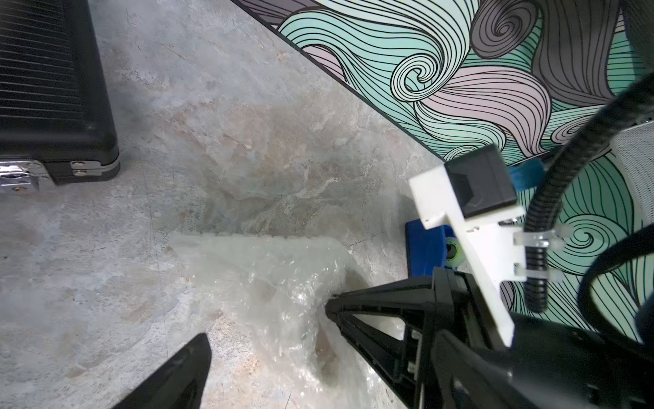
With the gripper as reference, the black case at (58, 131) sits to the left.
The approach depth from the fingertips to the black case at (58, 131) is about 8.3 cm.
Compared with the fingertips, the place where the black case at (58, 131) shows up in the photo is higher.
